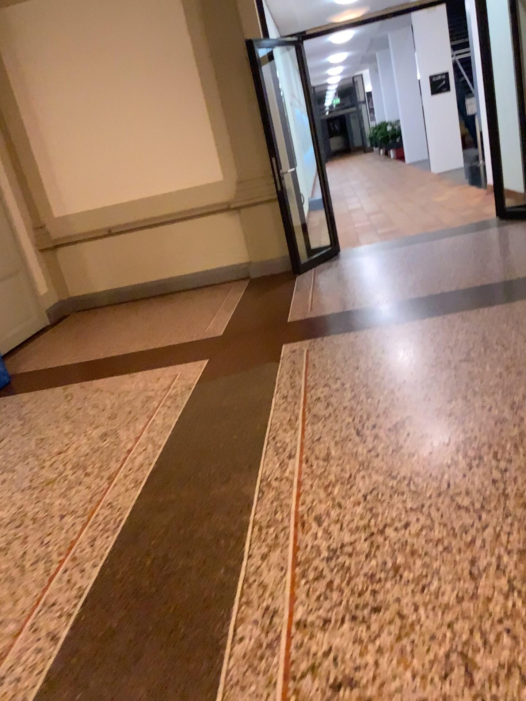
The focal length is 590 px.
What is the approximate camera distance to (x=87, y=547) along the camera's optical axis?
2.34 metres

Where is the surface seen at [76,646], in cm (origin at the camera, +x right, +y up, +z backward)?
(-58, -96, -185)

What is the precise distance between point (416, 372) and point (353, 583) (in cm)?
163

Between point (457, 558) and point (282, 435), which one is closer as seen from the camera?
point (457, 558)

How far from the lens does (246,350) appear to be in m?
4.27

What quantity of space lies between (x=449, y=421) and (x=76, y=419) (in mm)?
2301

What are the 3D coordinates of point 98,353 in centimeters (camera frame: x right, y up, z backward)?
(-138, -9, -496)

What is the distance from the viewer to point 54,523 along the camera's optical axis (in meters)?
2.59

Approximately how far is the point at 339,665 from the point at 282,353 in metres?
2.57

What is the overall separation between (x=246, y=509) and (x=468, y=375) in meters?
1.42

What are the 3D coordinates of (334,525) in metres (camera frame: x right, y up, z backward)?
(0.26, -0.67, -2.13)

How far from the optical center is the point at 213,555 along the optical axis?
212 centimetres

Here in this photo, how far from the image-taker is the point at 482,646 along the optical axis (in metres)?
1.52

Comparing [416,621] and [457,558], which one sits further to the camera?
[457,558]

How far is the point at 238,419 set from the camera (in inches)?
125

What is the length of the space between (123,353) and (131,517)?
254 cm

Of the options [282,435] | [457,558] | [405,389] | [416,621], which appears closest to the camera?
[416,621]

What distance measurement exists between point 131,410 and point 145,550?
1.52 metres

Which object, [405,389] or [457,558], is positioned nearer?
[457,558]

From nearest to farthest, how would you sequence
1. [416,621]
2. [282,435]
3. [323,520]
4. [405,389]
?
[416,621] < [323,520] < [282,435] < [405,389]

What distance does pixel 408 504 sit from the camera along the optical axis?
216cm

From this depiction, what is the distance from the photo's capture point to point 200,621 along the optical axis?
1821mm

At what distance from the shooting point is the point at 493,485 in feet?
7.02
